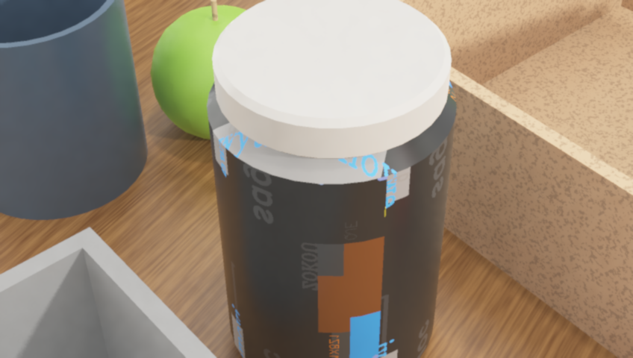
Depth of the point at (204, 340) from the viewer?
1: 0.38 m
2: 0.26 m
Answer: 1: 0.38 m
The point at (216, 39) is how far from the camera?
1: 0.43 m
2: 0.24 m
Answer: 1: 0.43 m
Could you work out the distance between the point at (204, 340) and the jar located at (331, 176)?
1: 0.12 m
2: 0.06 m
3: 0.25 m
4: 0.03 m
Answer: 1: 0.12 m
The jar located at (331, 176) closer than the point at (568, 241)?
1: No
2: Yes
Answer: 2: Yes
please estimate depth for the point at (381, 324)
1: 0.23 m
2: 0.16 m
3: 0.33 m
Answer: 3: 0.33 m
